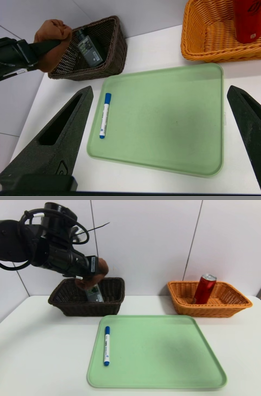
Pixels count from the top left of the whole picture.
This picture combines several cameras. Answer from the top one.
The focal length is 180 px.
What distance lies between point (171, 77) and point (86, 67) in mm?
362

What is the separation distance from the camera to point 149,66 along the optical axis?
552 millimetres

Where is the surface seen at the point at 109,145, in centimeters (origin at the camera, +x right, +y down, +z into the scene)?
(-5.8, 13.8, 51.2)

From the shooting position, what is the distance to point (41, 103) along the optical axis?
0.804 metres

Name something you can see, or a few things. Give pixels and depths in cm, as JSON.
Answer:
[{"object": "brown basket", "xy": [90, 52], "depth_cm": 61.6}]

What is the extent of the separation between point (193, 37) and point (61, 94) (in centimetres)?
56.0

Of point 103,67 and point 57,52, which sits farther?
point 103,67

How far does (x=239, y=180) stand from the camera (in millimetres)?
317

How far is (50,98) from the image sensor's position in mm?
785

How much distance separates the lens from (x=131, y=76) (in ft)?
1.881

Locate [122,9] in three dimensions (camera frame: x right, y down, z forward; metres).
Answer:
(-0.022, -0.272, 0.549)

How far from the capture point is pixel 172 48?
1.744 ft

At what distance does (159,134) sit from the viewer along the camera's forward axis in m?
0.442

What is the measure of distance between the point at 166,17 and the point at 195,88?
9.87 inches

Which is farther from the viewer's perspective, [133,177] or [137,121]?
[137,121]

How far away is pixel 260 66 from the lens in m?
0.375

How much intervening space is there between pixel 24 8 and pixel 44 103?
365mm

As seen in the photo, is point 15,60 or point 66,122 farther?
point 15,60
